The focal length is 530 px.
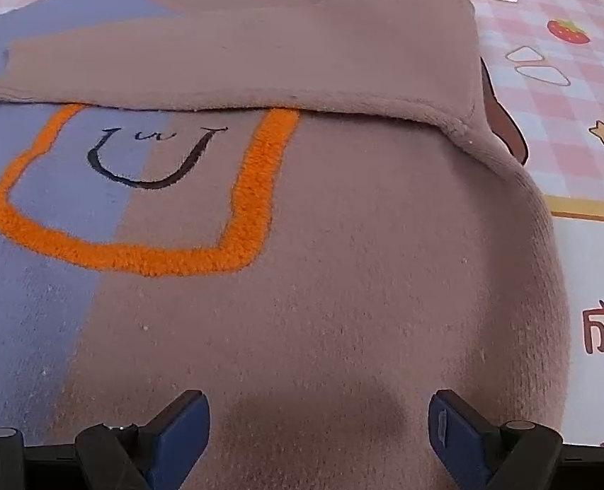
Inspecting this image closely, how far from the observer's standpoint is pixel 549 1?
0.40m

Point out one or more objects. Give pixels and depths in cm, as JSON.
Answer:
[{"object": "sweater", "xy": [163, 257], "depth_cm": 20.7}]

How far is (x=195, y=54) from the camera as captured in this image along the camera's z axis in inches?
11.61

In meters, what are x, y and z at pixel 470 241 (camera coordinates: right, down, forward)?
(0.070, -0.002, 0.213)

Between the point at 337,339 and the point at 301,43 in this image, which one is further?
the point at 301,43

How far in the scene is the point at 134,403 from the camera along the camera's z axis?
168 mm

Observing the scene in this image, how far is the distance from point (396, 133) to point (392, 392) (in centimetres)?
13.3

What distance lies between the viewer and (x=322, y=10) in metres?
0.34

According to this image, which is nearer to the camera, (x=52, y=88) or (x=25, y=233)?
(x=25, y=233)

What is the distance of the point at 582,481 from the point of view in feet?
0.26

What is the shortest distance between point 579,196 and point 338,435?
175mm

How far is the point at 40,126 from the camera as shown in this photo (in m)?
0.26

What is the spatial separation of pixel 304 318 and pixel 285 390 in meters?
0.03

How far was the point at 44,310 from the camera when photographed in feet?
0.62

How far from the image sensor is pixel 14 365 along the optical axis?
0.569 feet

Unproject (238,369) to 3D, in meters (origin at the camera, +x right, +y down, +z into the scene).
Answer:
(-0.022, 0.043, 0.178)

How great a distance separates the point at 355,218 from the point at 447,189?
4.7cm

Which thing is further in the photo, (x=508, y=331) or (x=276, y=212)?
(x=276, y=212)
